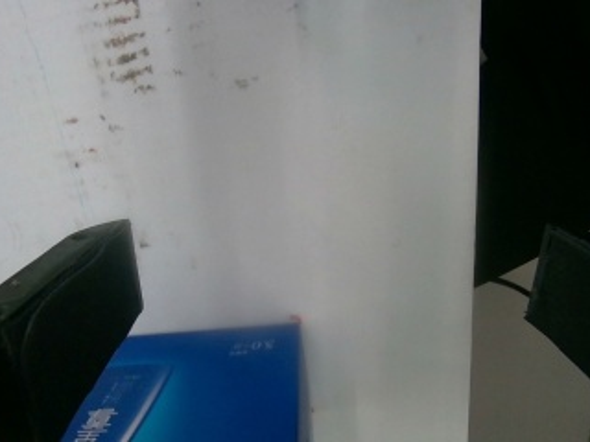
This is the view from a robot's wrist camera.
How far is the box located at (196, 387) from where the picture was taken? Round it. The box located at (196, 387) sits 27 centimeters from the camera.
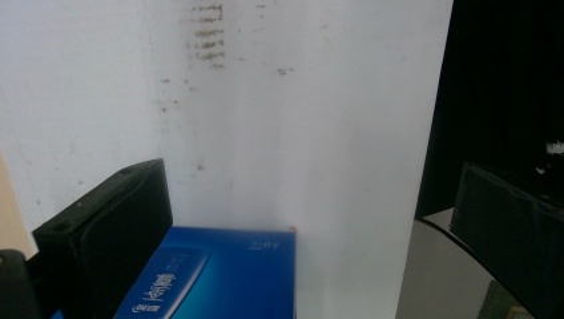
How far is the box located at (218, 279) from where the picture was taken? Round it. The box located at (218, 279) sits 28 centimeters from the camera.
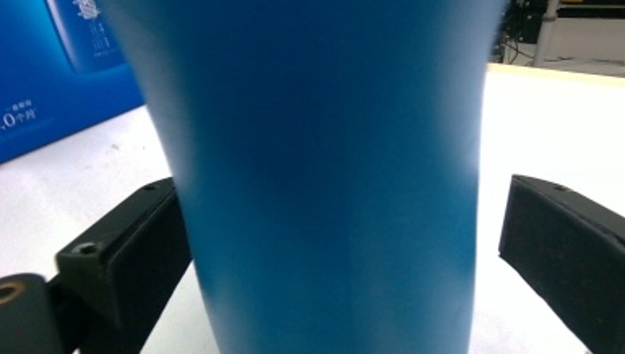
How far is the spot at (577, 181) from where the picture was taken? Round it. The spot at (577, 181) sits 20 centimeters from the camera.
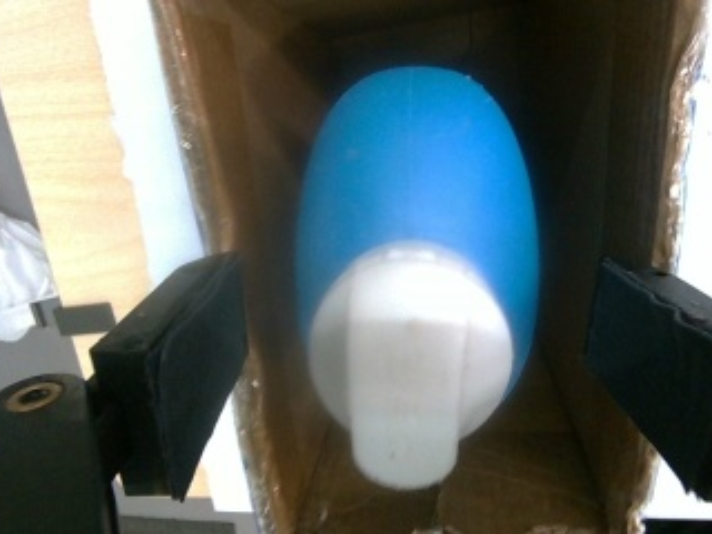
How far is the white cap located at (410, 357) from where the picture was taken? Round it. The white cap located at (410, 357) sits 7 centimeters from the camera.
